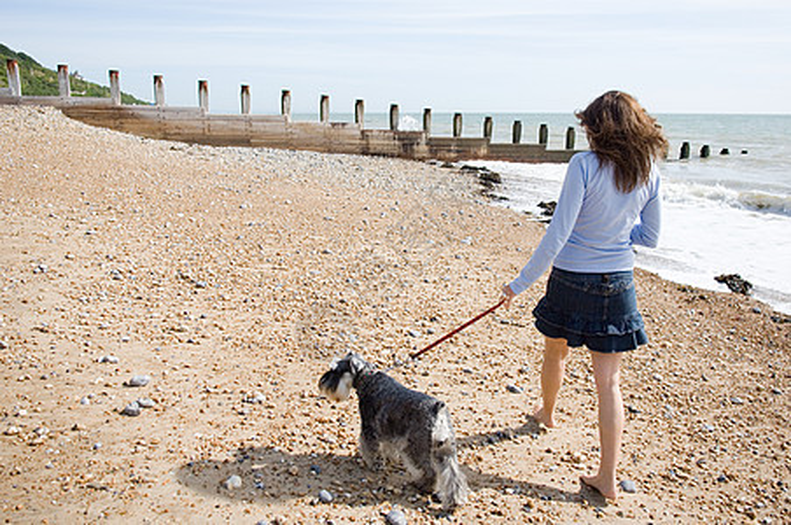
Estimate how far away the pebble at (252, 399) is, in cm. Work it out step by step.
Opposite edges: (241, 398), (266, 398)
Physical span ≈ 18.8 cm
Span in the image = 266 − 241 = 25 px
Focal length ≈ 580 px
Distance from the camera = focal length × physical span ÷ span in the image = 580 × 18.8 ÷ 25 = 436.2 cm
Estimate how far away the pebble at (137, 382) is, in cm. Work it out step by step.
Opposite edges: (125, 382), (149, 382)
Physical span ≈ 18.4 cm
Span in the image = 149 − 125 = 24 px
Distance from the camera = focal length × physical span ÷ span in the image = 580 × 18.4 ÷ 24 = 444.7 cm
